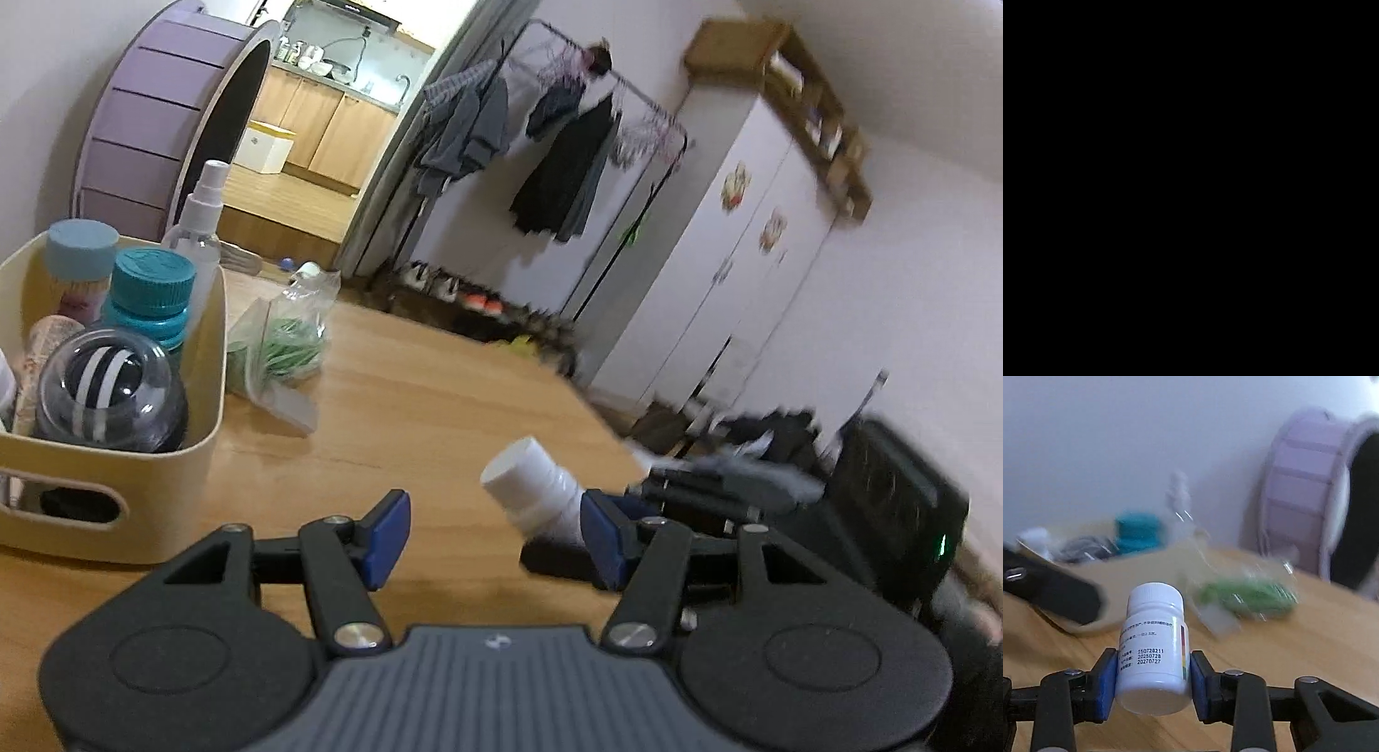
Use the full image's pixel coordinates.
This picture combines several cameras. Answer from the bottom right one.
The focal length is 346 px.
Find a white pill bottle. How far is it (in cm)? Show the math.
Pixel: (1154, 643)
Opposite edges: (1118, 650), (1189, 648)
Span in the image = sqrt((1189 - 1118)^2 + (650 - 648)^2) = 71 px
True span ≈ 2.9 cm
Depth = focal length * true span / span in the image = 346 * 2.9 / 71 = 14.1 cm
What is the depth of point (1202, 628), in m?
0.340
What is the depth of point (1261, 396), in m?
1.175
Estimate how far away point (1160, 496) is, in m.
1.091
